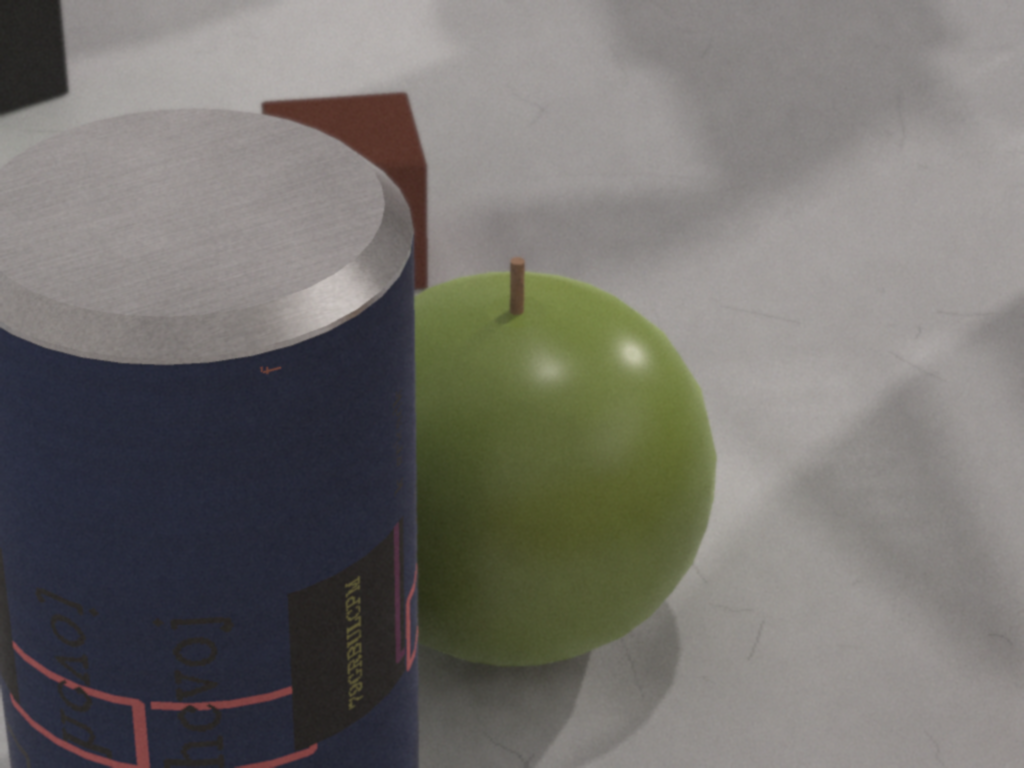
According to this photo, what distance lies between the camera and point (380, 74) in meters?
0.677

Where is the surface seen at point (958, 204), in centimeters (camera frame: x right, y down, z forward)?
(10.4, -4.2, 62.8)

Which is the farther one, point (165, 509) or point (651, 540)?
point (651, 540)

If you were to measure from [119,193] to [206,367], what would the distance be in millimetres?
39

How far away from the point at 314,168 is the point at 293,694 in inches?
3.04

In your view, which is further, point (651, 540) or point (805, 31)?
point (805, 31)

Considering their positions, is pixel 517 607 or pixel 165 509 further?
pixel 517 607

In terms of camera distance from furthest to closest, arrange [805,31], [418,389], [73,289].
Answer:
1. [805,31]
2. [418,389]
3. [73,289]

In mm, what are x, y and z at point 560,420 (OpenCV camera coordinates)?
(8, 6, 450)

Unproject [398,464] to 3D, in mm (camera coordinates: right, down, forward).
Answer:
(-17, 12, 395)

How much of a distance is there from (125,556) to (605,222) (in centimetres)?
26.0

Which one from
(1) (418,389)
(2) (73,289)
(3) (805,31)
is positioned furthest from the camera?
(3) (805,31)

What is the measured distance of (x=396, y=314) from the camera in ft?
1.248

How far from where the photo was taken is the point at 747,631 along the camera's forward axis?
498 mm

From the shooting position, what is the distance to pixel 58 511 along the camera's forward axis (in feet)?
1.240

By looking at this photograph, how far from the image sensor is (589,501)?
45.0cm

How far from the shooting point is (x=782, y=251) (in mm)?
609

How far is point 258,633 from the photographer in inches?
15.27

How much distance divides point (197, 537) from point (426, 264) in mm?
221

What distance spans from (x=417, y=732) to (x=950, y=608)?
0.390 feet

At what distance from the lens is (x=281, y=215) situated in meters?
0.382

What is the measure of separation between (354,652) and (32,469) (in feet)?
0.188

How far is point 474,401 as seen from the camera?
451 millimetres
